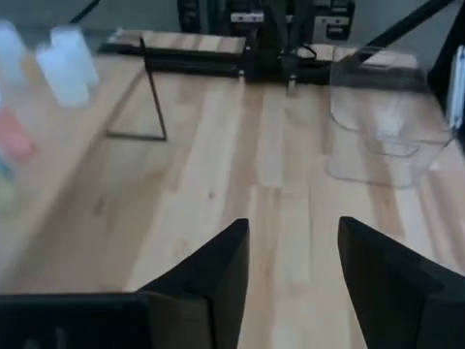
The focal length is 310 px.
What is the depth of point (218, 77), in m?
0.686
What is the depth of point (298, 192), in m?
0.479
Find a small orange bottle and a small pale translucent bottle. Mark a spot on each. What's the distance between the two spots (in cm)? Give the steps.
Small orange bottle: pixel (6, 134), depth ≈ 29.4 cm
Small pale translucent bottle: pixel (71, 91), depth ≈ 34.5 cm
Gap in the image plane ≈ 6.2 cm
Depth gap = 34.5 − 29.4 = 5.1 cm
Distance = √(gap in the image plane² + depth gap²) = √(6.2² + 5.1²) = 8.0 cm
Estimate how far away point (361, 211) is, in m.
0.460
